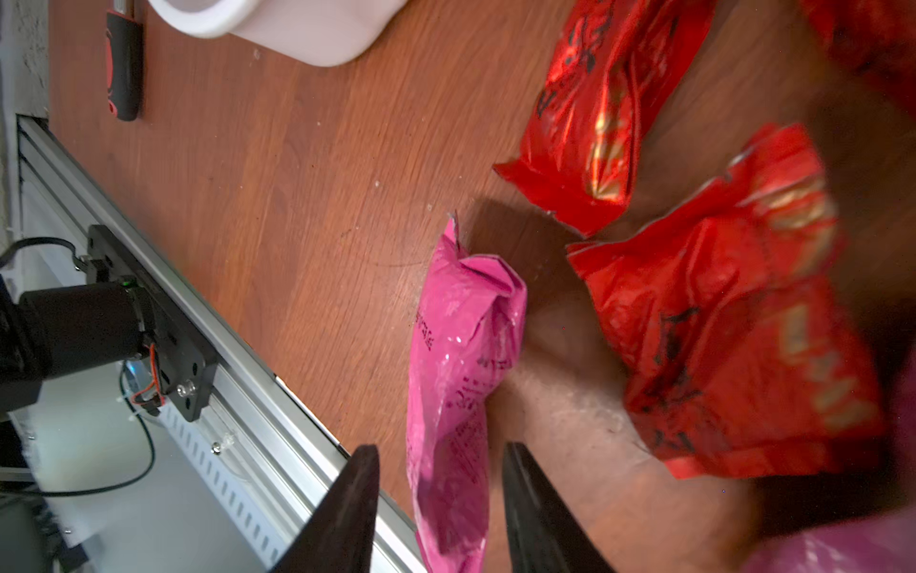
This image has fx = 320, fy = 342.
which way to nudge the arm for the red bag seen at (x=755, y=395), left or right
For the red bag seen at (x=755, y=395), it's right.
